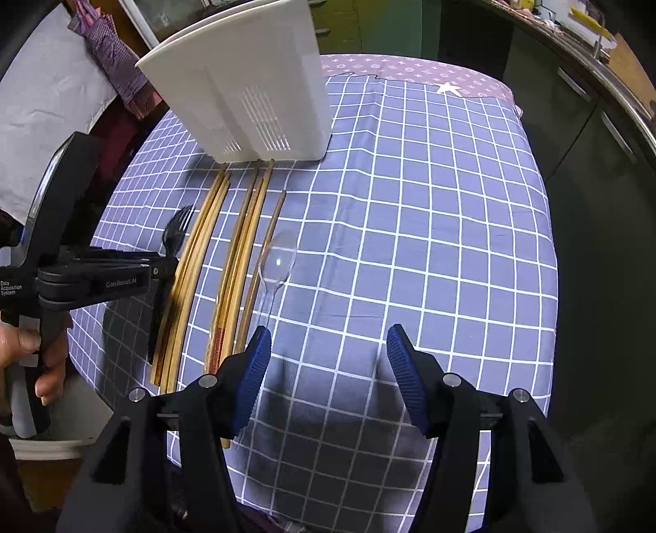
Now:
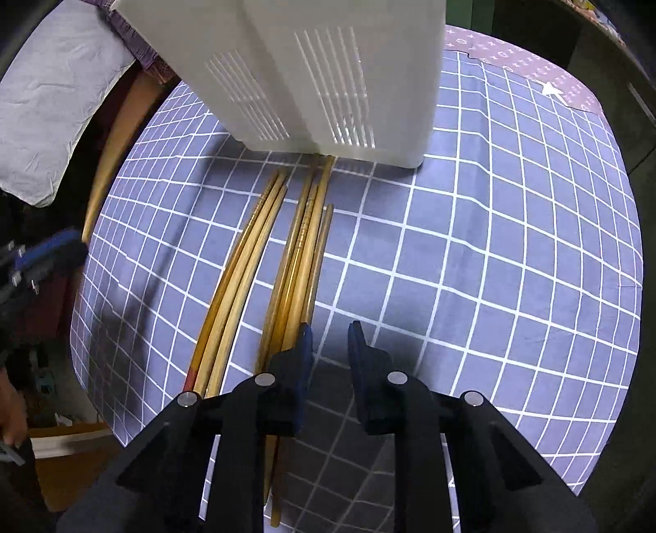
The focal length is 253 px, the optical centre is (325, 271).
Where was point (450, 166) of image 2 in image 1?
[344, 154]
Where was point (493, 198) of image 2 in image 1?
[375, 168]
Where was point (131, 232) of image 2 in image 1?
[130, 227]
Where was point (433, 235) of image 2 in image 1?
[329, 193]
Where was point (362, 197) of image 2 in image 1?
[285, 182]
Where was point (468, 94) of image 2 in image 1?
[366, 106]
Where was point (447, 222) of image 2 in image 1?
[339, 187]
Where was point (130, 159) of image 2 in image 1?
[125, 177]
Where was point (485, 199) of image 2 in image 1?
[368, 170]
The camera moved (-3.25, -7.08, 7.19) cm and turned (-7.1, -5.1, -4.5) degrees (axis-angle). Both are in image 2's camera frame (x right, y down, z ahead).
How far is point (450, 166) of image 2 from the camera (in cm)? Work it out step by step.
In image 1: (344, 154)
Lens distortion: too large to triangulate
Depth ~ 13.7 cm
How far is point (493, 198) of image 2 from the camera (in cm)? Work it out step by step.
In image 1: (375, 168)
Lens distortion: too large to triangulate
Depth ~ 12.7 cm
